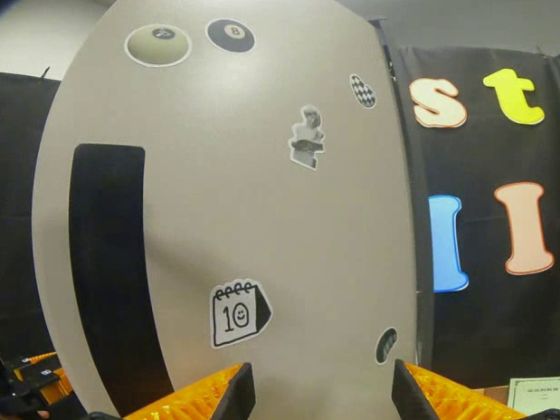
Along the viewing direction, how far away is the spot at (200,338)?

0.137 metres.

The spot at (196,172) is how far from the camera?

0.154 metres.

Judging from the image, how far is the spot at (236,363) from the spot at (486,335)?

0.749 metres.

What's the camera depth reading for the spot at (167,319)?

0.127 metres.

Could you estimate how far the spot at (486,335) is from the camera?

0.549 metres.

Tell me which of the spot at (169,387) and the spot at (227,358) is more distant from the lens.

The spot at (227,358).

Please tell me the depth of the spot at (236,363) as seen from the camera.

0.146 metres.

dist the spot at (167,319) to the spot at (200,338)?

0.023 metres.

